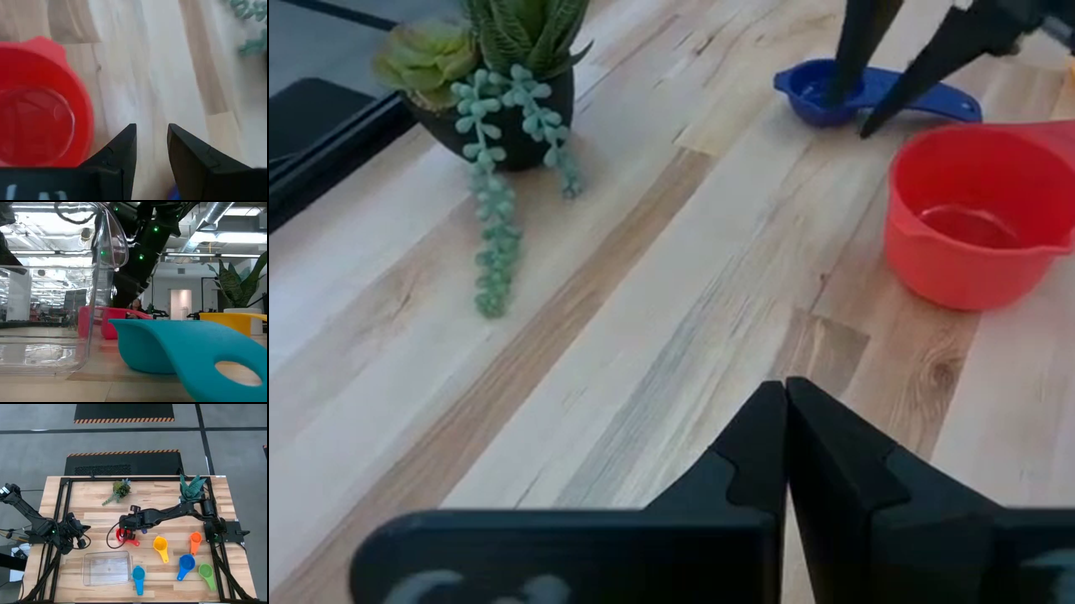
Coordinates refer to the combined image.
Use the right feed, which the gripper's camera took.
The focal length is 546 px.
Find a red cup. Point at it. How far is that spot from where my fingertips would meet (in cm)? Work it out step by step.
Where the fingertips would meet: at (781, 402), depth ≈ 11.0 cm
Red cup: at (978, 220), depth ≈ 29.6 cm
Ahead = object depth - fingertip depth = 29.6 - 11.0 = 18.6 cm
Right of the fingertips ≈ 12.5 cm
Down from the fingertips ≈ -6.7 cm
Total distance = √(ahead² + right² + down²) = √(18.6² + 12.5² + (-6.7)²) = 23.4 cm
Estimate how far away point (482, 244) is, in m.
0.321
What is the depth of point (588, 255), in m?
0.310
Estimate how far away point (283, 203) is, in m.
0.348
